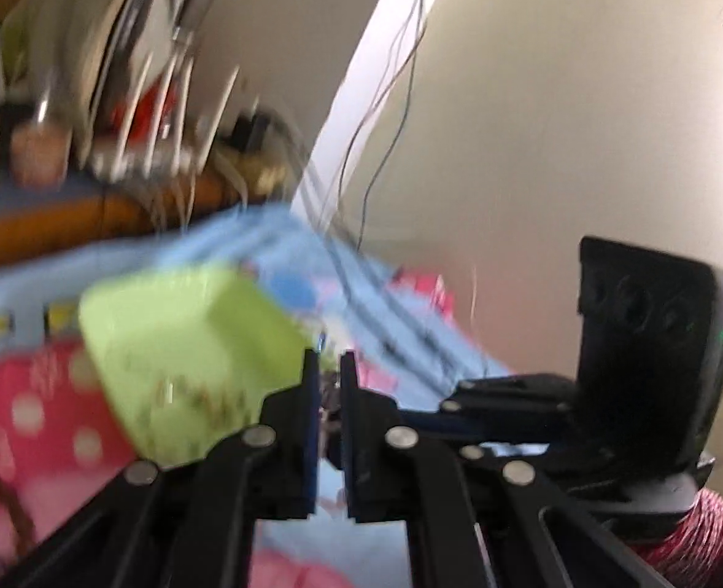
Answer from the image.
Input: Find the distance between the spot at <255, 228> and the camera.
Output: 54.0 cm
Input: What's the as-the-crow-flies distance from the green basket at pixel <191, 354> to the spot at <48, 80>? Don't guess: give "skip" if it isn't shown.
Output: 38.2 cm
Input: Taking the spot at <112, 114> as the reference, how far behind it is the spot at <440, 252> in depth?
Output: 25.0 cm
